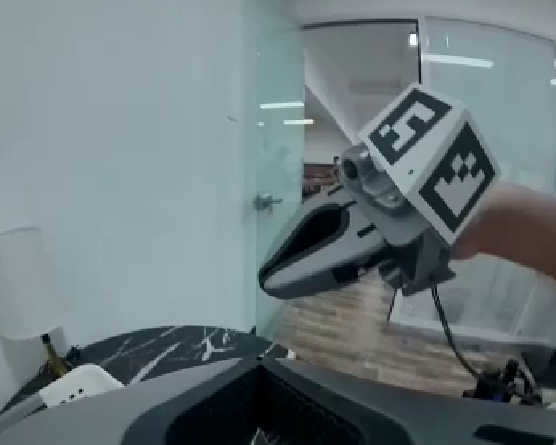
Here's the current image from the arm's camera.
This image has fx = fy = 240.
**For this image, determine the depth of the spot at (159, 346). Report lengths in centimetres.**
Approx. 57.4 centimetres.

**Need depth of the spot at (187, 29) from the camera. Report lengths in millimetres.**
Approx. 780 millimetres.

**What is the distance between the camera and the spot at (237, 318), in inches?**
Approx. 50.9 inches.

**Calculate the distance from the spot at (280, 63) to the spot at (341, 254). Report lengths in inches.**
Approx. 69.7 inches.

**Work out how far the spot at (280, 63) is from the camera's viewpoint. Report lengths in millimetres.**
Approx. 1533 millimetres.

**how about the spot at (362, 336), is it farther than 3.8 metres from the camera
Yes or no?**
No.

